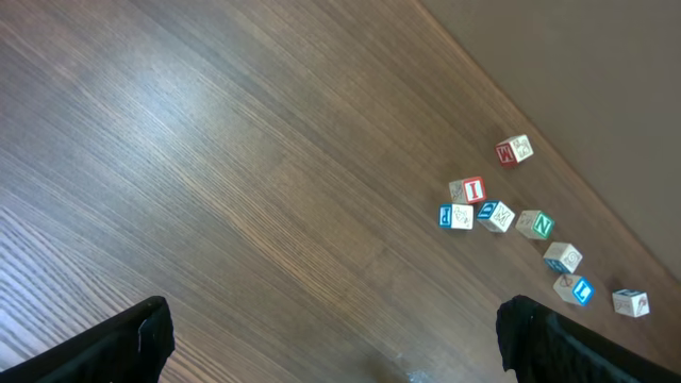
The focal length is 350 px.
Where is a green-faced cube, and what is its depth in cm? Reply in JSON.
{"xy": [535, 223], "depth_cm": 46.1}
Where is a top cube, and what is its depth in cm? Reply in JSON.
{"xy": [514, 150], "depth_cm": 46.0}
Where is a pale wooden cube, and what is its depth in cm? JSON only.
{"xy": [630, 299], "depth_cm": 49.9}
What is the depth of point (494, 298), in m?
0.469
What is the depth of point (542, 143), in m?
0.514
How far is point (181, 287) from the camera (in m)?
0.367
